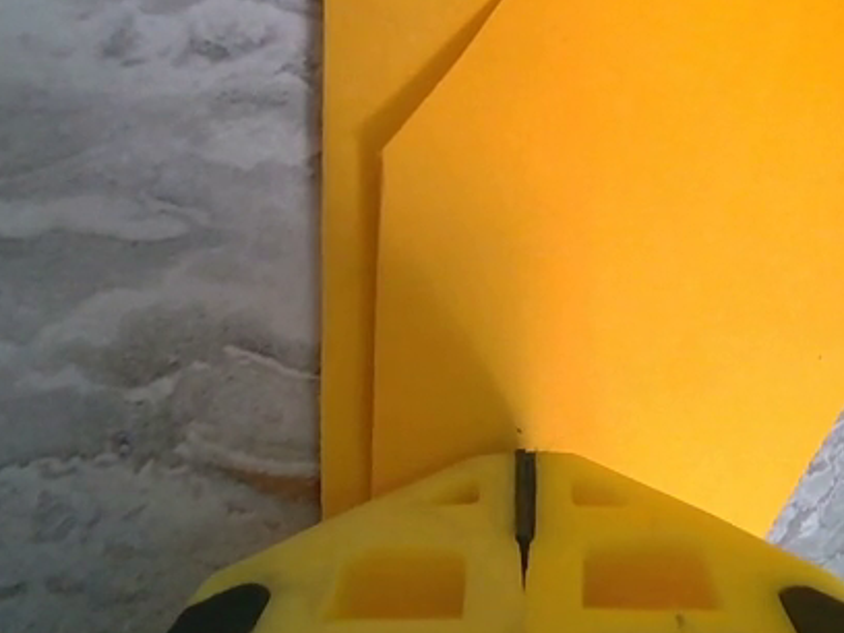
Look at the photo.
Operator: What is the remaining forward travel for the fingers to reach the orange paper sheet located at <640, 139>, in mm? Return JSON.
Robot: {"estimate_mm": 18}
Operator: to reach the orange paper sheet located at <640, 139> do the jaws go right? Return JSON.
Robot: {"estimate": true}
